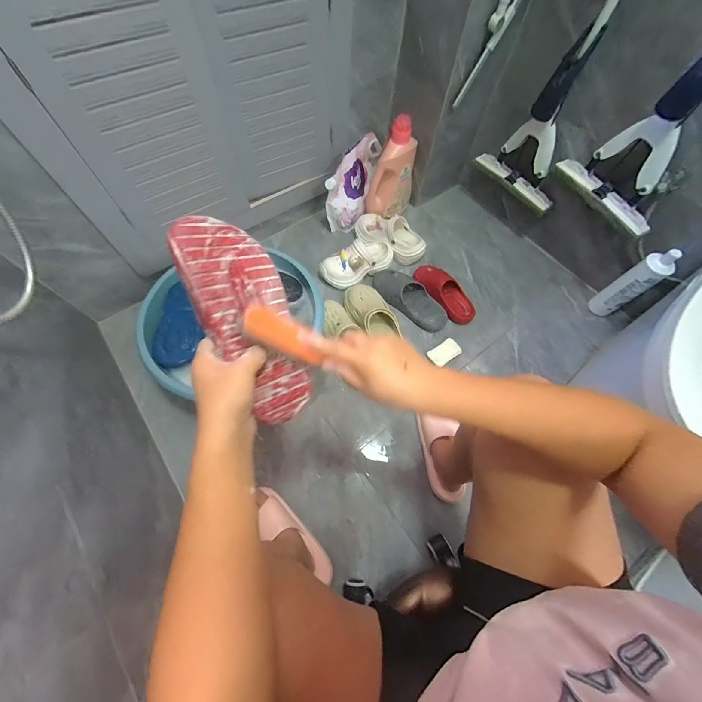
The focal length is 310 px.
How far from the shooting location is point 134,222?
0.786 m

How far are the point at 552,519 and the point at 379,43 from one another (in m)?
1.247

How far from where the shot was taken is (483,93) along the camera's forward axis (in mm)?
1035

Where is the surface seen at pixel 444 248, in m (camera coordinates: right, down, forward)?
(0.349, -0.382, 1.152)

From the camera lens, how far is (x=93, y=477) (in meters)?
0.516

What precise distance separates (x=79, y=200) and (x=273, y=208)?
1.771 ft

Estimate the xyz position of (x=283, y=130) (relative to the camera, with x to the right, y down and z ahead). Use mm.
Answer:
(-194, -636, 893)

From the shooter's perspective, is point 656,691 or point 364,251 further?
point 364,251

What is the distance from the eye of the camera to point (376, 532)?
2.505ft

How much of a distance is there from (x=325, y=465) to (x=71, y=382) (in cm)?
58.5

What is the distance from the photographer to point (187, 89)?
681 mm

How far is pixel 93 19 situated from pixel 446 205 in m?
1.049

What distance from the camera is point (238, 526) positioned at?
0.890 feet

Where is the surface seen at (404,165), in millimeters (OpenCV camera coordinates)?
(179, -624, 1040)

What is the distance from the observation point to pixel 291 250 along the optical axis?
112.7 cm

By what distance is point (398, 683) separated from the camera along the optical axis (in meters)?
0.404

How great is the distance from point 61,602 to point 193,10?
988mm

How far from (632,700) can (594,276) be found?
4.019ft

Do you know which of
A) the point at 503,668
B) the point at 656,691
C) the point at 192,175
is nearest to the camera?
the point at 656,691

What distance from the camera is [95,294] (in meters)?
0.879

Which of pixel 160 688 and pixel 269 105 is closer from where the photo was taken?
pixel 160 688

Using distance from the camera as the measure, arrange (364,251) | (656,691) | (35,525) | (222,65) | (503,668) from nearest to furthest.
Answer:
(656,691)
(503,668)
(35,525)
(222,65)
(364,251)
